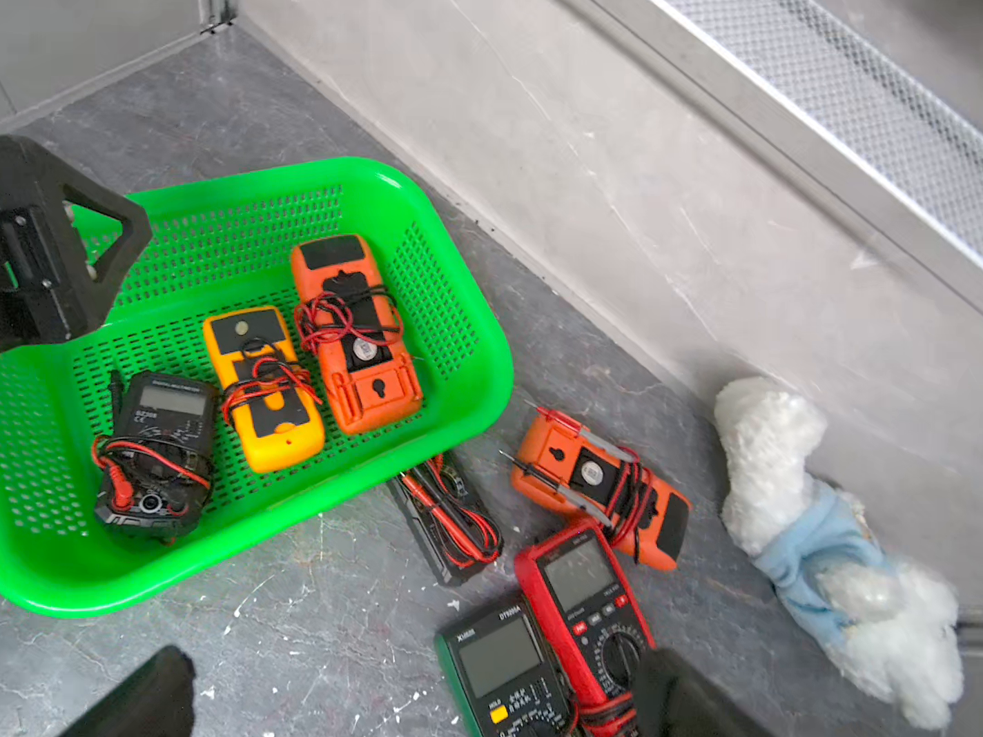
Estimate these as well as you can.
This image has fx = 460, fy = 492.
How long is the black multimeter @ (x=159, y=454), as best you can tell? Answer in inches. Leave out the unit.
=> 4.6
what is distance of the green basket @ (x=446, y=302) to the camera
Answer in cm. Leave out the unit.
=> 42.7
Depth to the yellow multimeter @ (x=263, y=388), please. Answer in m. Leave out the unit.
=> 0.379
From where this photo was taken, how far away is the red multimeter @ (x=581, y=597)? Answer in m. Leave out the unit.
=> 0.387
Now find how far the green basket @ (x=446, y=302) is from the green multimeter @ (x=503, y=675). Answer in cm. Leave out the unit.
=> 29.7
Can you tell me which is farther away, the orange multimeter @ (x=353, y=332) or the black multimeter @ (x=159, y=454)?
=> orange multimeter
